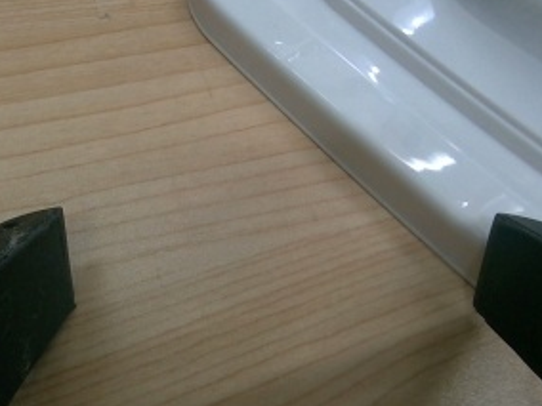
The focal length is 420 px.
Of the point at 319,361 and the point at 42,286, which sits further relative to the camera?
the point at 319,361

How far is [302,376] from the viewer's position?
91mm

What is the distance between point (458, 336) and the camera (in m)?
0.10

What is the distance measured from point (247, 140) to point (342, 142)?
26 mm

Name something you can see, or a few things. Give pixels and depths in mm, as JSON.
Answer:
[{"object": "white lid", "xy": [420, 105], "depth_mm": 123}]

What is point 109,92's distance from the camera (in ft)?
0.39

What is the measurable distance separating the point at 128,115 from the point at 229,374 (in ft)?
0.25

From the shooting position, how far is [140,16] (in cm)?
13.3

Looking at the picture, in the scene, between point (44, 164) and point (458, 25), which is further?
point (458, 25)

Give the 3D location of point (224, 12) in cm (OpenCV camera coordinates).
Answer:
(-1.4, -5.6, 12.3)

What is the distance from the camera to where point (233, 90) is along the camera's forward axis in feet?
0.41

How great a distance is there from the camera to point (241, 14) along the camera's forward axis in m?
0.12

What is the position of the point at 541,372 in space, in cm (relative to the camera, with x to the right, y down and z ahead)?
(4.6, 2.9, 7.4)

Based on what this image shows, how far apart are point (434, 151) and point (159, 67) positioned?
82 millimetres

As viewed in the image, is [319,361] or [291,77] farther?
[291,77]

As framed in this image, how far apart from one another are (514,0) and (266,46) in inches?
3.75

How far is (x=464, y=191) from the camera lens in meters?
0.10

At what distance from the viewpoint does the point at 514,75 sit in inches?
5.36
